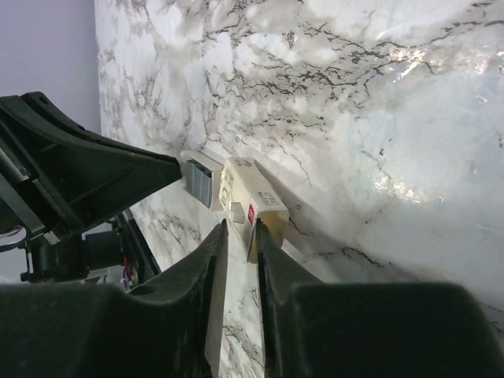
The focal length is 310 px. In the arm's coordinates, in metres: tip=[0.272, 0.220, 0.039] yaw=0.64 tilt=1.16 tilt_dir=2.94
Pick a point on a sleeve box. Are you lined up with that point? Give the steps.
Sleeve box: at (253, 197)
Spot straight below the gripper: (246, 230)
Error right in the image ≈ 0.006 m
Error up in the image ≈ 0.017 m
Image right, in the arm's axes = (cos(yaw), sin(yaw)) = (cos(0.64), sin(0.64)) = (0.802, 0.597)
Image up, in the arm's axes = (-sin(yaw), cos(yaw)) = (-0.597, 0.802)
Move = error right · image right + error up · image up = 0.006 · (0.802, 0.597) + 0.017 · (-0.597, 0.802) = (-0.005, 0.017) m
Target = tip + move = (0.272, 0.220) + (-0.005, 0.017) = (0.267, 0.237) m
Length of the move = √((-0.005)² + 0.017²) = 0.018 m
Lined up (within 0.02 m)? 0.018 < 0.02, so yes
